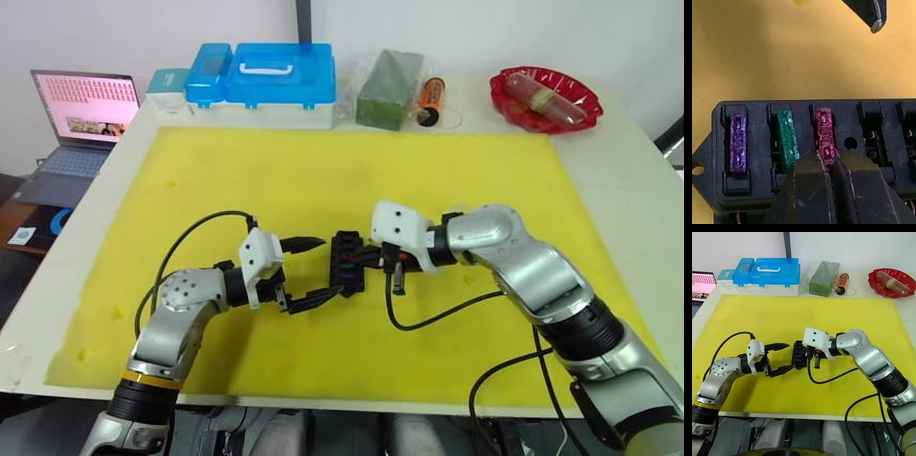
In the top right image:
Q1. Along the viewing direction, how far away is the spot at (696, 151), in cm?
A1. Estimated at 12.4 cm.

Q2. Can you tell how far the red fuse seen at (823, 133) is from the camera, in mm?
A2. Somewhere near 112 mm.

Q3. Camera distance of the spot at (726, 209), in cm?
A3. The spot at (726, 209) sits about 10.5 cm away.

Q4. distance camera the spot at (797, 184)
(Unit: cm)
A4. That's 7.4 cm.

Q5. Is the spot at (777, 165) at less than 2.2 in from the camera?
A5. No.

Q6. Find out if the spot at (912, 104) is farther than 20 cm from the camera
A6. No.

